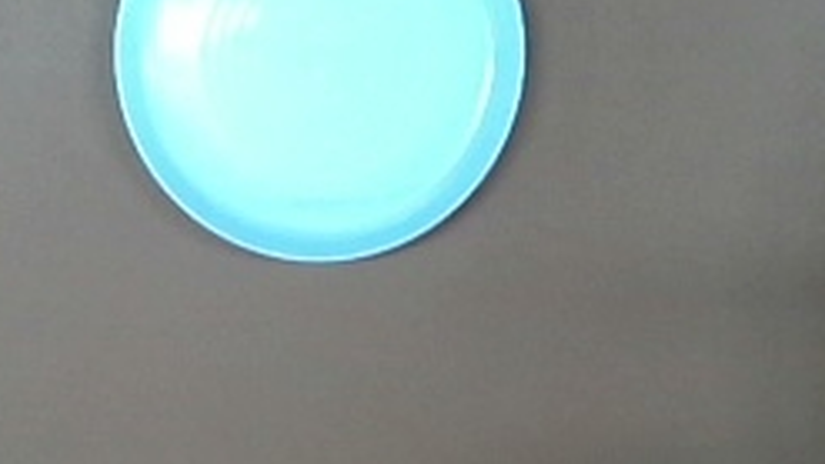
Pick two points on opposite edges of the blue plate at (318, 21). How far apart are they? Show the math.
Real size ≈ 18.6 cm
Edges: (115, 51), (522, 51)
Size in pixels = 522 − 115 = 407 px
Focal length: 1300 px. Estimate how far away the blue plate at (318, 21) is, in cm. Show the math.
Depth = focal length × real size / size in pixels = 1300 × 18.6 / 407 = 59.4 cm
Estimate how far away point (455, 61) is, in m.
0.592
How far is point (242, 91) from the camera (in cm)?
60.0
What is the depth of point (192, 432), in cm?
63.9
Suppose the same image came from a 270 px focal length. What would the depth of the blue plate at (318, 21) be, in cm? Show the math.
Depth = focal length × real size / size in pixels = 270 × 18.6 / 407 = 12.3 cm
